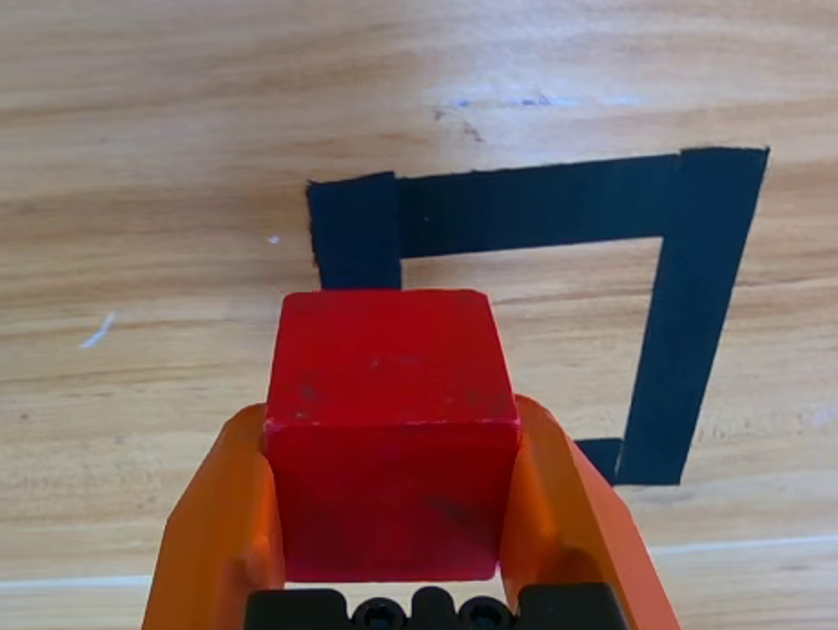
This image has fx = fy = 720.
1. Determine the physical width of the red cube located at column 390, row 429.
Probably around 40 millimeters.
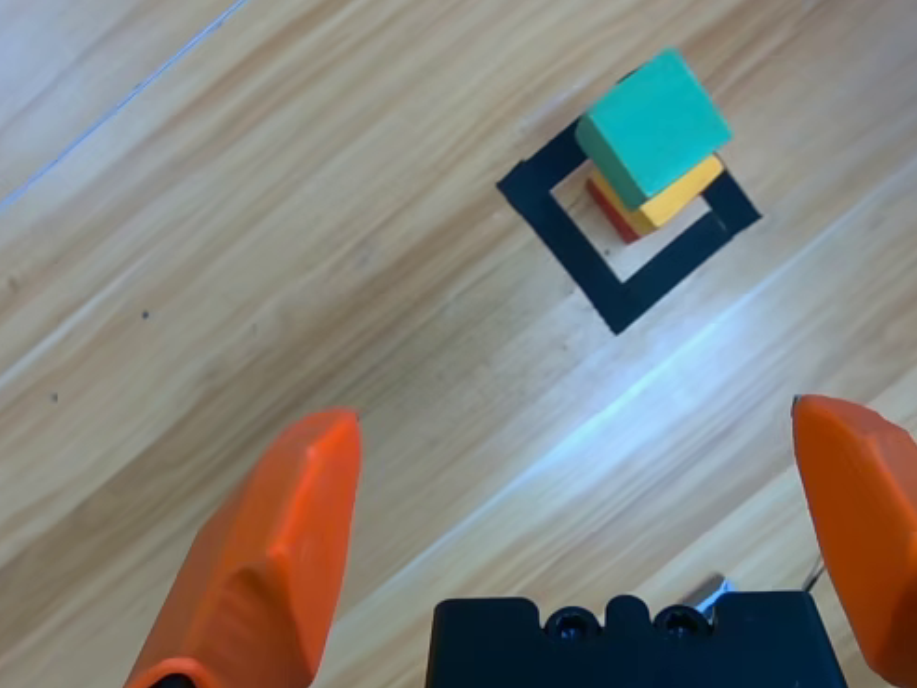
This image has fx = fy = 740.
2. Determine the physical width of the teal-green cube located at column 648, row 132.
Probably around 48 millimeters.
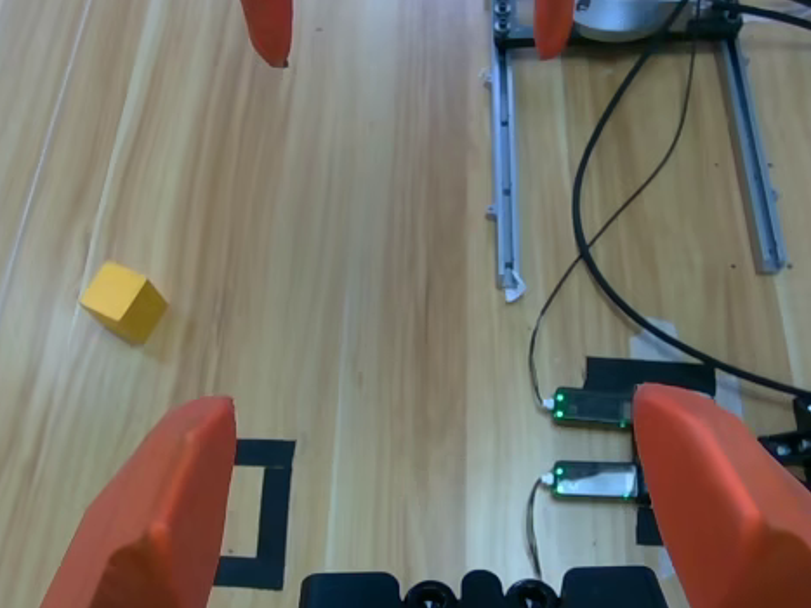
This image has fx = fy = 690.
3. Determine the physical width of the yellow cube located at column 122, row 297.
Probably around 54 millimeters.
